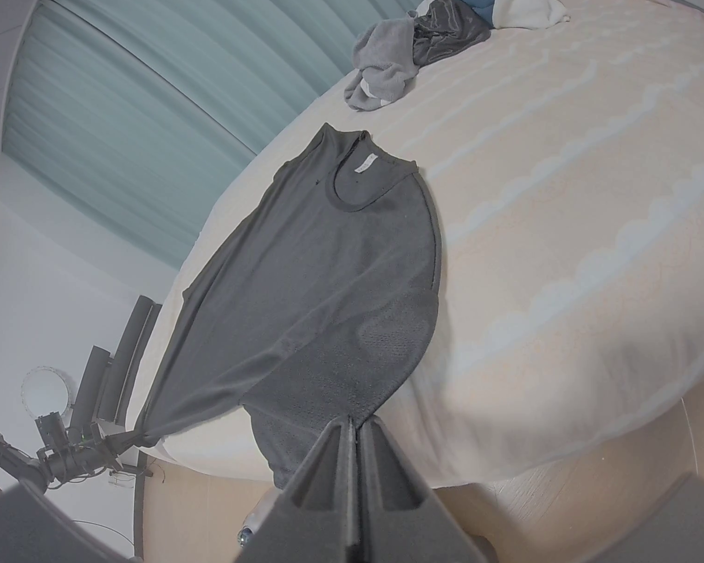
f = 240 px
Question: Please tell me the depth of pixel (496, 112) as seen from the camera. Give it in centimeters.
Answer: 18.6

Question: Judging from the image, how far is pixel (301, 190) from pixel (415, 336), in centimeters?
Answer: 31.7

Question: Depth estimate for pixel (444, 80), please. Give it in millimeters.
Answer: 288

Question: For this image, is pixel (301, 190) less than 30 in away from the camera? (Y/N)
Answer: Y

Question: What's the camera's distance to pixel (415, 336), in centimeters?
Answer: 11.6

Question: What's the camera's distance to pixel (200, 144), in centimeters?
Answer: 140.5

